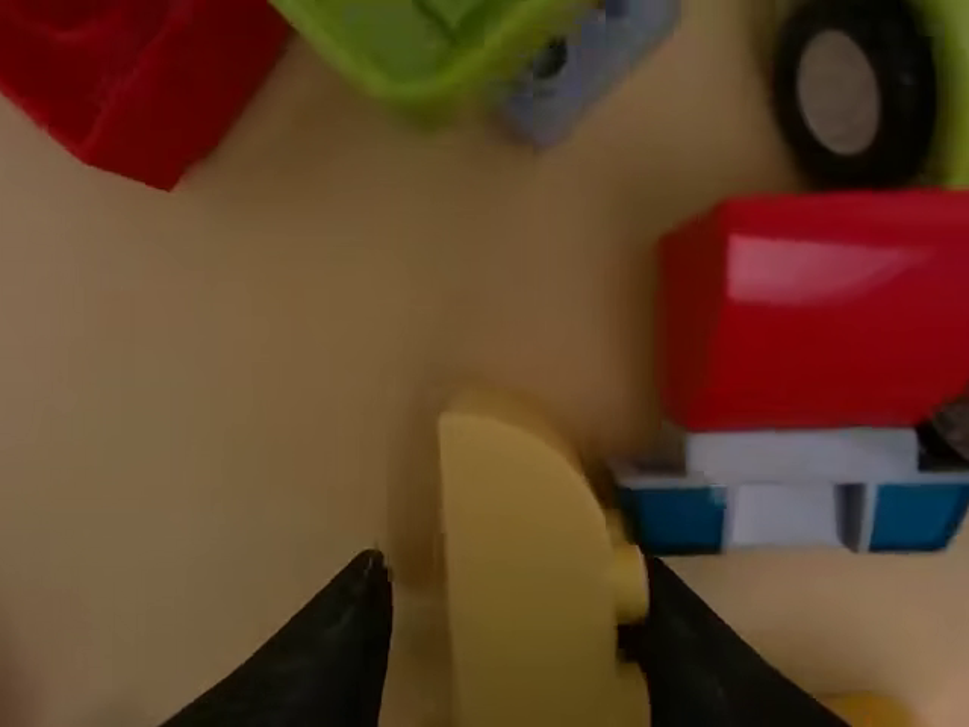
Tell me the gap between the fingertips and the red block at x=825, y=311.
Estimated at 6.2 centimeters.
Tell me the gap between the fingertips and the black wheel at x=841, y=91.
Estimated at 8.7 centimeters.
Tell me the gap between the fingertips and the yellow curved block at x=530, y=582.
Estimated at 2.0 centimeters.
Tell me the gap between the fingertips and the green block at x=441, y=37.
Estimated at 8.0 centimeters.
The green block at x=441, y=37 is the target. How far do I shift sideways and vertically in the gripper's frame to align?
You'd move 0.8 centimeters to the left and 7.8 centimeters up.
